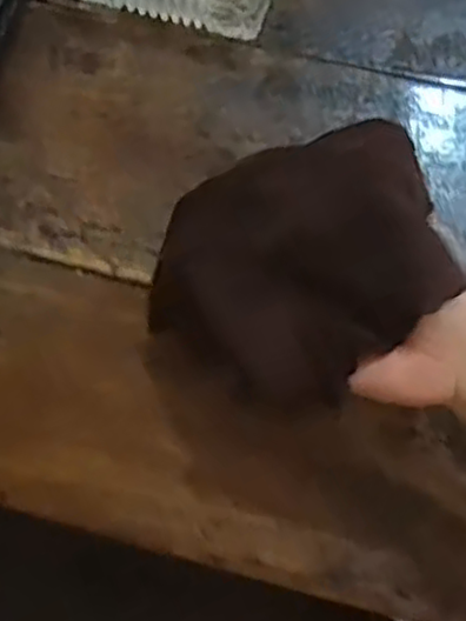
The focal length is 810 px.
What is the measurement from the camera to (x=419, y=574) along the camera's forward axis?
491 mm

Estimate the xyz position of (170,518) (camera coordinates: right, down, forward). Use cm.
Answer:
(-3.8, 12.6, 50.4)

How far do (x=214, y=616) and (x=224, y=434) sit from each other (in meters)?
0.399

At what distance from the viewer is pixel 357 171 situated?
1.354 ft

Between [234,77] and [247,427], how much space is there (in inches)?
10.18

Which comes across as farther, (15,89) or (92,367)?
(15,89)

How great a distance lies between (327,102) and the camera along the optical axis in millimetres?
578

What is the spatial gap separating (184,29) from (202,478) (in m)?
0.331

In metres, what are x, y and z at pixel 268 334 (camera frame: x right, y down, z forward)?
(0.019, 0.012, 0.425)

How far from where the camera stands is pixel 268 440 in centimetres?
50.7

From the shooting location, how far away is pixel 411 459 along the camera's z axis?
507 millimetres

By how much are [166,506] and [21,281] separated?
18.3cm

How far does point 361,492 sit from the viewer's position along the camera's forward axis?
503 mm

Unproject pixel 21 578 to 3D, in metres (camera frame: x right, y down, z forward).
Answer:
(-0.205, 0.260, 0.823)

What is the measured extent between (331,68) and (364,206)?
0.722ft

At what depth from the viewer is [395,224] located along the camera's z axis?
39.9 centimetres

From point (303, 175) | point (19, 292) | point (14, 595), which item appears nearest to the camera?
point (303, 175)

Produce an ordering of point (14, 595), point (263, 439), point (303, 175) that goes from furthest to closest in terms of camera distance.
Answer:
1. point (14, 595)
2. point (263, 439)
3. point (303, 175)

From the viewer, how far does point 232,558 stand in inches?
19.82

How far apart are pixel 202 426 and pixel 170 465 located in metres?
0.033

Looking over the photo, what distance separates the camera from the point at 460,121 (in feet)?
1.835

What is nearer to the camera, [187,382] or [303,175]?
[303,175]
